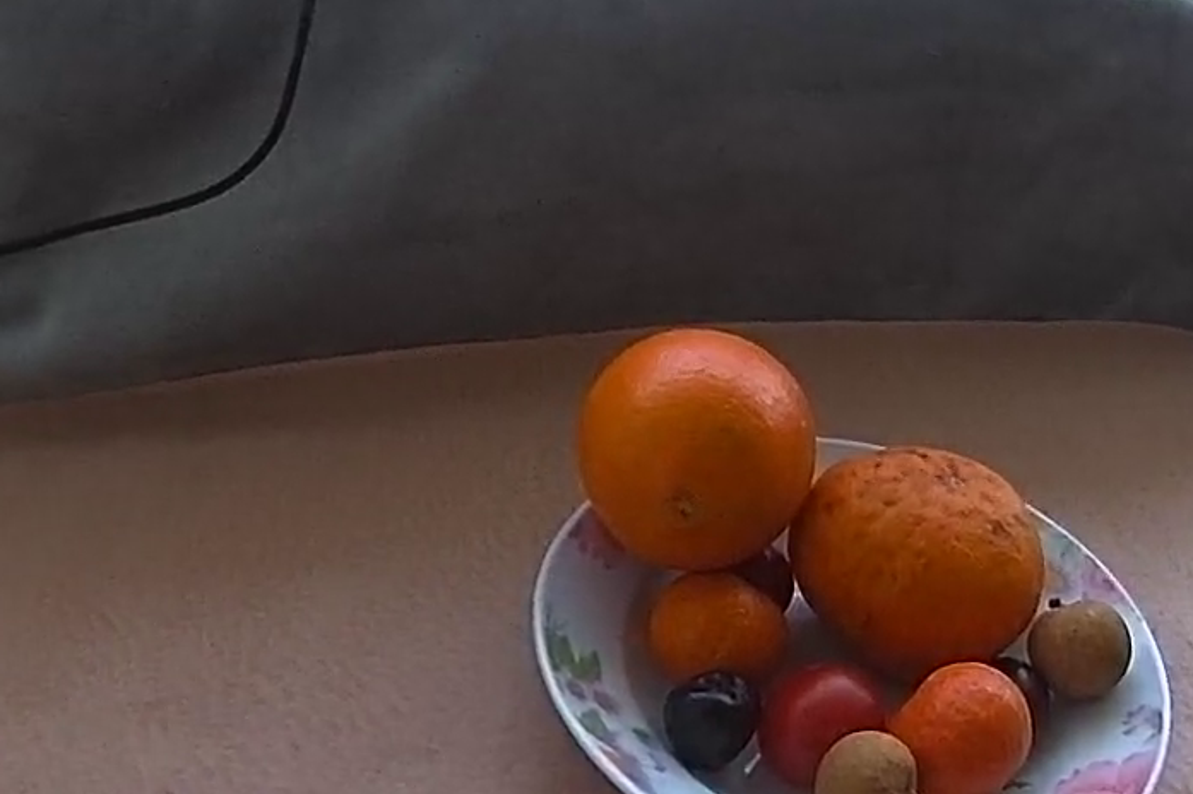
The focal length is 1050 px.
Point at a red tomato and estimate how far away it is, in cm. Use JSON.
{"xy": [813, 704], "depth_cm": 24.7}
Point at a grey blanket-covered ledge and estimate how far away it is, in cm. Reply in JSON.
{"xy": [567, 108], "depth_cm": 33.9}
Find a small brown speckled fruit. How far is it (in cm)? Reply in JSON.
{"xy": [870, 765], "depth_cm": 22.4}
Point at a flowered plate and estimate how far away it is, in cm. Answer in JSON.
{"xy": [1089, 774], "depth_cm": 23.7}
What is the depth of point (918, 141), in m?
0.378
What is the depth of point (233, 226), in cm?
34.5
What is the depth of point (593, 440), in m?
0.269
